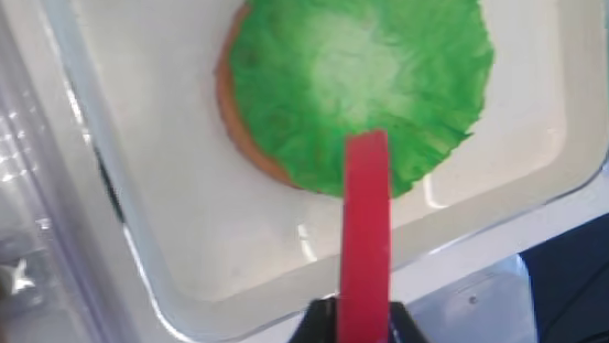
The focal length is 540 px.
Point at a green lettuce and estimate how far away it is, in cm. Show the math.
Pixel: (357, 62)
Edge pixels: (216, 77), (489, 77)
Size in the image = 489 - 216 = 273 px
Real size ≈ 12.3 cm
Depth = focal length × real size / size in the image = 540 × 12.3 / 273 = 24.3 cm
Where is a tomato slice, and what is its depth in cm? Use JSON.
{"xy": [363, 211], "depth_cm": 8.9}
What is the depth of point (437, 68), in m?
0.244
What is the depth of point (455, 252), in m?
0.304
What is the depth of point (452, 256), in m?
0.303
